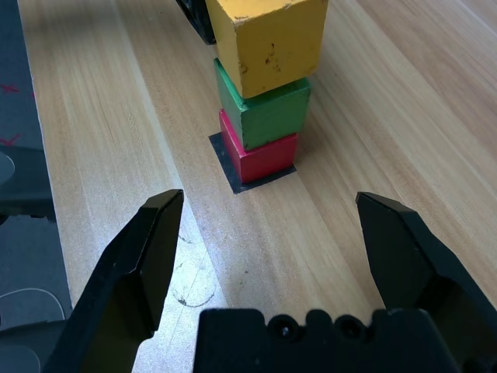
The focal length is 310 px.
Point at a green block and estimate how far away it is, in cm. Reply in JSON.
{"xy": [264, 109], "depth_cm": 16.1}
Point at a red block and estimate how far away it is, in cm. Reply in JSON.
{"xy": [259, 154], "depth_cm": 19.2}
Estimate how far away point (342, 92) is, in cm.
25.2
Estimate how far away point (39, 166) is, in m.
0.383
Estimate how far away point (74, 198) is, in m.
0.218
